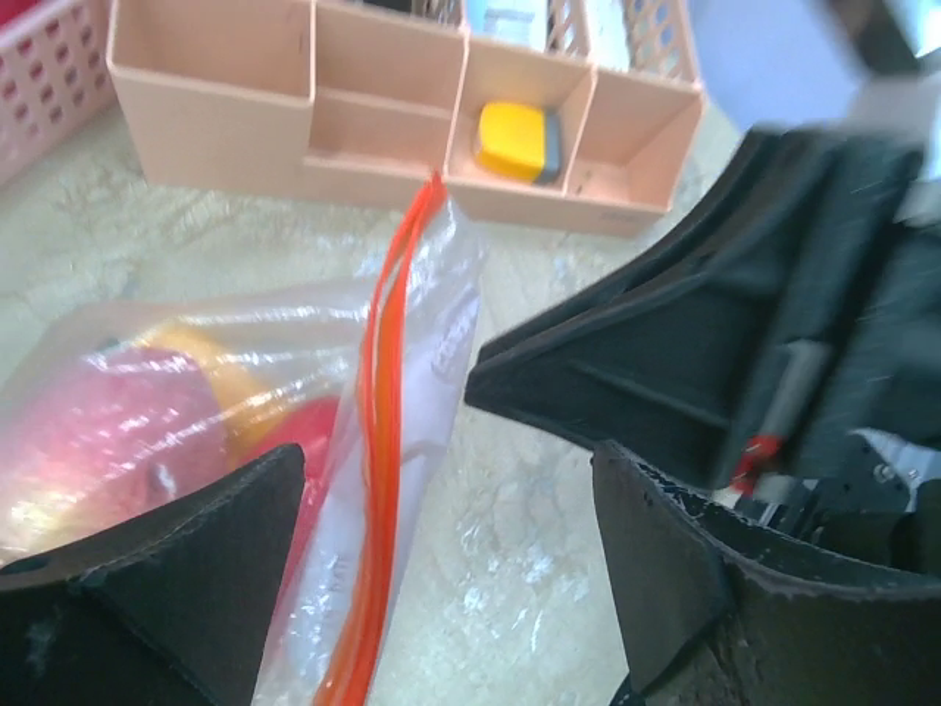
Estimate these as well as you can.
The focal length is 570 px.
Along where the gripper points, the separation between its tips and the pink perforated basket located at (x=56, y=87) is 19.7 centimeters.
